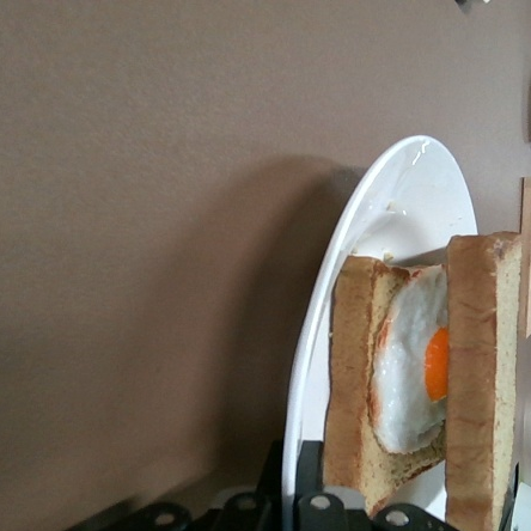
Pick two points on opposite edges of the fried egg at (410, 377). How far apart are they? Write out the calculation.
True size ≈ 8.0 cm
Edges: (410, 279), (410, 451)
Size in the image = 451 − 279 = 172 px
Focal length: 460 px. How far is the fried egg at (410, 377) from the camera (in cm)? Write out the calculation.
Depth = focal length × true size / size in the image = 460 × 8.0 / 172 = 21.4 cm
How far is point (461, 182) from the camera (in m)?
0.236
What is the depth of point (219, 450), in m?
0.144
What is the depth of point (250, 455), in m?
0.157
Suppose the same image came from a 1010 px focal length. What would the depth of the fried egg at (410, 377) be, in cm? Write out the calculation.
Depth = focal length × true size / size in the image = 1010 × 8.0 / 172 = 47.0 cm
